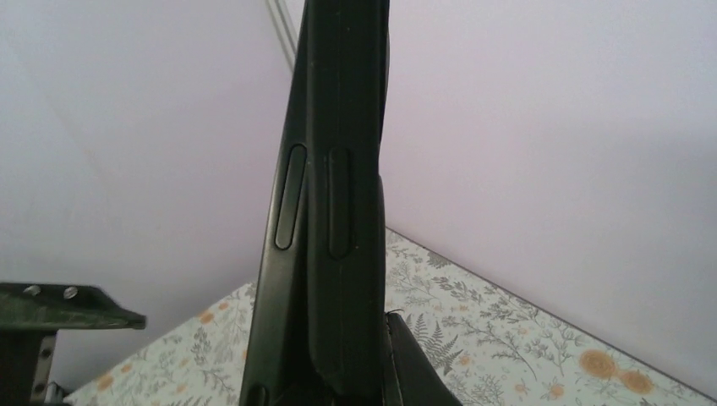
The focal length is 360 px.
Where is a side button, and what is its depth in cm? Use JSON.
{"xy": [287, 211], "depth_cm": 6.4}
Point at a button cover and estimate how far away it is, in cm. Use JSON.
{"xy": [341, 203], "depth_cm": 5.6}
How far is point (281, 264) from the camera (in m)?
0.06
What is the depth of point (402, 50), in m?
0.52
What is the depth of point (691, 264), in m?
0.34
